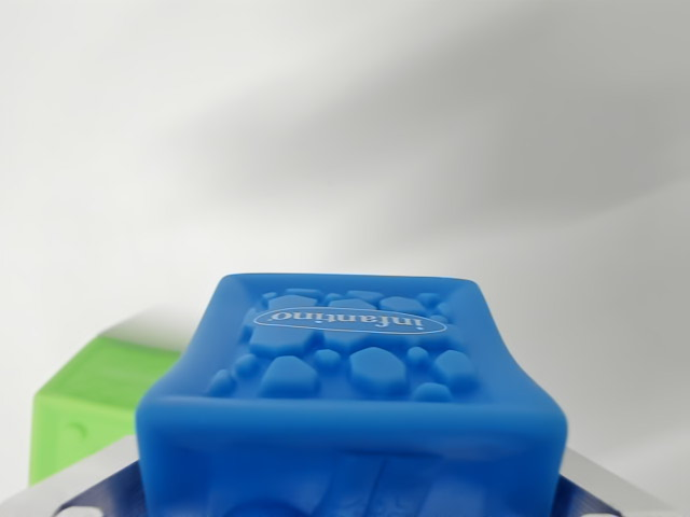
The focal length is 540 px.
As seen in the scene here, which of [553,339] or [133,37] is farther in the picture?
[553,339]

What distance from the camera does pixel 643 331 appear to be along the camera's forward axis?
257 millimetres

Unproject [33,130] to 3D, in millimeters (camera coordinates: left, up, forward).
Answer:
(135, 55, 233)

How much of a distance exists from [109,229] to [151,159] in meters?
0.038

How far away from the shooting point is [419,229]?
0.800 ft

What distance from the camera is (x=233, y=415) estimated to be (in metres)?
0.071

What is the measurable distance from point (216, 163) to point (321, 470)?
7.31 inches

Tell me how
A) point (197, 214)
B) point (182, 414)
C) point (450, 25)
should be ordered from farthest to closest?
point (197, 214)
point (450, 25)
point (182, 414)

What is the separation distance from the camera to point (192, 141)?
0.233m

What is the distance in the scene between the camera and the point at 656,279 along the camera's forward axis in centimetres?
25.0

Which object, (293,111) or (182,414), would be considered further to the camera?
(293,111)

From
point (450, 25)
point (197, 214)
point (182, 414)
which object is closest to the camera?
point (182, 414)

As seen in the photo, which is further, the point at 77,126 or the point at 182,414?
the point at 77,126

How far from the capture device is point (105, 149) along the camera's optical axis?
0.235m

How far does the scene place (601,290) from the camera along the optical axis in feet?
0.825

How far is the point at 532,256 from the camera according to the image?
0.811 feet

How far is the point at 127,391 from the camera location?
22.7 cm

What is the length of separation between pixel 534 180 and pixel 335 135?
0.088 meters

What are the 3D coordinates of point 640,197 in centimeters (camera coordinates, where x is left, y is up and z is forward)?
(-12.5, 2.7, 23.9)

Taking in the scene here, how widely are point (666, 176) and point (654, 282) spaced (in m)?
0.049

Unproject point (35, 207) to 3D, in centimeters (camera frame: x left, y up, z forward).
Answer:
(14.0, 2.3, 24.2)

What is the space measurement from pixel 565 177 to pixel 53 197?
0.223 m

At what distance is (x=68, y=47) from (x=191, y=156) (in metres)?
0.063
